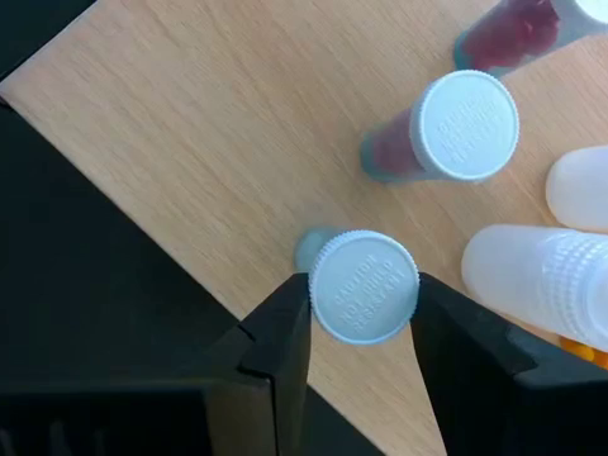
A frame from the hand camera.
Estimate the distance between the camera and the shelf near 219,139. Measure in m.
0.149 m
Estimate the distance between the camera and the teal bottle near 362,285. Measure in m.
0.097 m
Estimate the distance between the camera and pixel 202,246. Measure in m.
0.150 m
